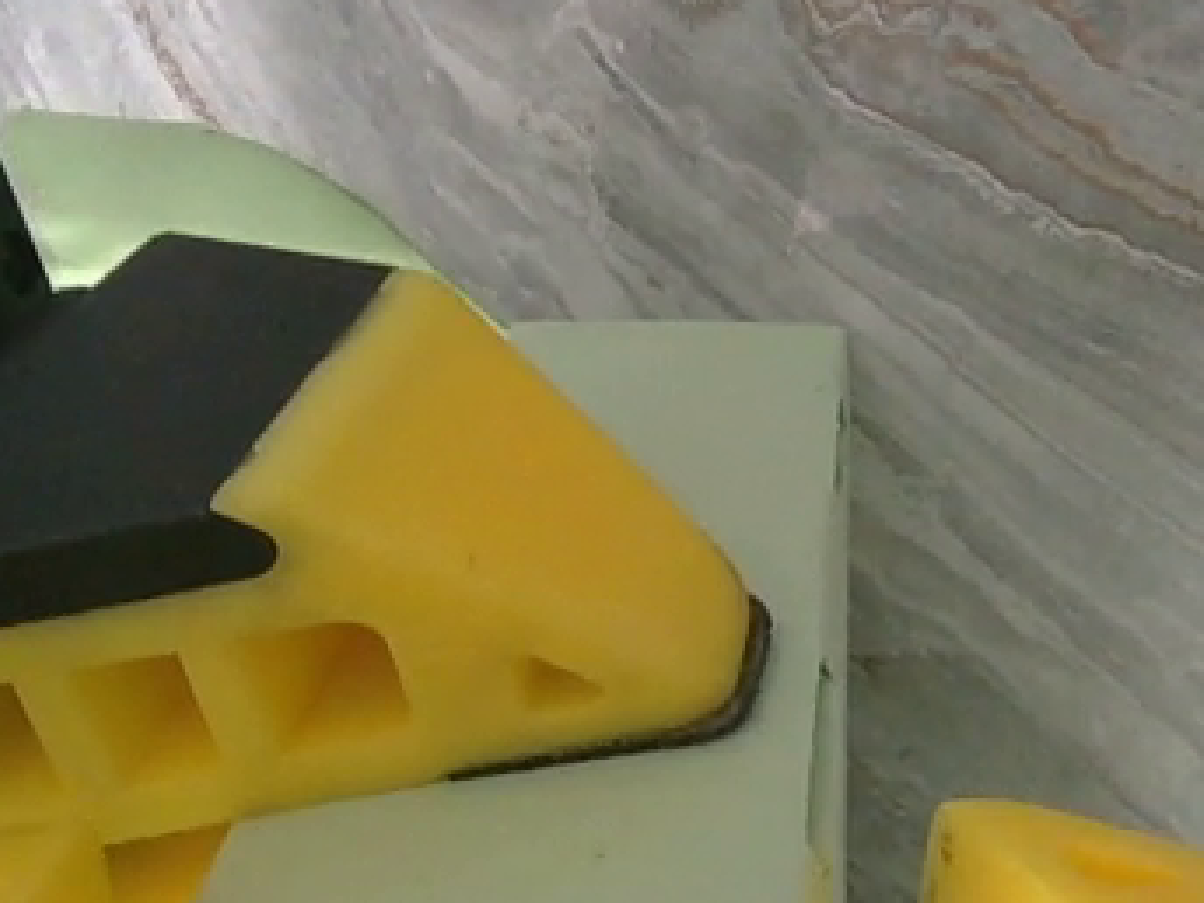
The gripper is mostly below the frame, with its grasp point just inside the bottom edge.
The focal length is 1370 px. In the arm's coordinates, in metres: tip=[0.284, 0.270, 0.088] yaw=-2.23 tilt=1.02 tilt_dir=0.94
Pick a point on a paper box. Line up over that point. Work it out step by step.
Paper box: pixel (568, 880)
Where the gripper would land: (517, 872)
Error right in the image ≈ 0.006 m
Error up in the image ≈ 0.004 m
Image right, in the arm's axes = (cos(yaw), sin(yaw)) = (cos(-2.23), sin(-2.23)) = (-0.612, -0.790)
Image up, in the arm's axes = (-sin(yaw), cos(yaw)) = (0.790, -0.612)
Move = error right · image right + error up · image up = 0.006 · (-0.612, -0.790) + 0.004 · (0.790, -0.612) = (-0.001, -0.007) m
New position = tip + move = (0.284, 0.270) + (-0.001, -0.007) = (0.283, 0.263) m
Length of the move = √((-0.001)² + (-0.007)²) = 0.007 m
Lined up already (within 0.02 m)? 0.007 < 0.02, so yes
